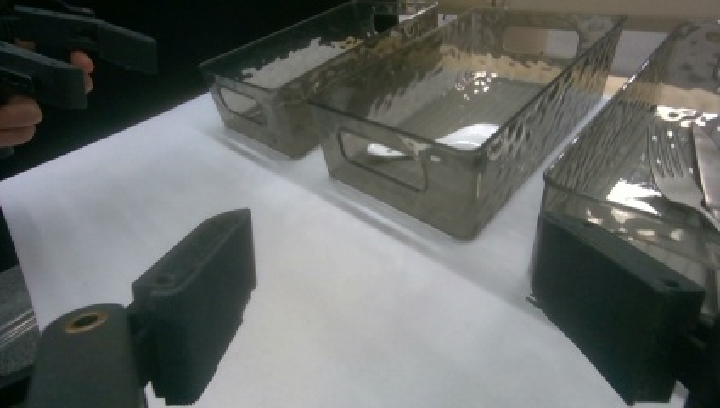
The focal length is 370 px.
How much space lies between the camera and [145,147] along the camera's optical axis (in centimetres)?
44.6

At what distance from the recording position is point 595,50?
29.5cm

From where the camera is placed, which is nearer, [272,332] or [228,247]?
[228,247]

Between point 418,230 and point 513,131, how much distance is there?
0.094 metres

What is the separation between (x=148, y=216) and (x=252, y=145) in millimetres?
129

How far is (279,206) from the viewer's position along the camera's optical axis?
32.1cm

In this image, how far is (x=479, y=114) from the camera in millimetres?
384

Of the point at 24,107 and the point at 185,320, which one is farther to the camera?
the point at 24,107

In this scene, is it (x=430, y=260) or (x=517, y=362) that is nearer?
(x=517, y=362)

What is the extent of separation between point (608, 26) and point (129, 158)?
1.708ft

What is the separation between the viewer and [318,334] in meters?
0.223

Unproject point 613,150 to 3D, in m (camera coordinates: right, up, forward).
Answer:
(0.200, 0.042, 0.288)

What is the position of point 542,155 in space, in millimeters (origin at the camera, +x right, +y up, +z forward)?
(150, 40, 301)

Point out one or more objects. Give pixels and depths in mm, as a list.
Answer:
- fork [675,175]: 275 mm

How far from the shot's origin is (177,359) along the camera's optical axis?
0.064 metres

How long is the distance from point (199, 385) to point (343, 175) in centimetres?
26.1

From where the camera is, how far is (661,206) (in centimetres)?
25.5

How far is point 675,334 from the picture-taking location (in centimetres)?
6.2
